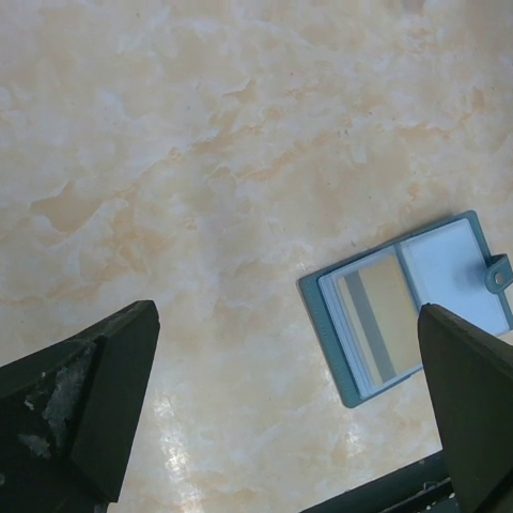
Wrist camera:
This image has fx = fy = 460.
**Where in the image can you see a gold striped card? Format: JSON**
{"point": [381, 322]}

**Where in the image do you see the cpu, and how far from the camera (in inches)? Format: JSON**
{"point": null, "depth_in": null}

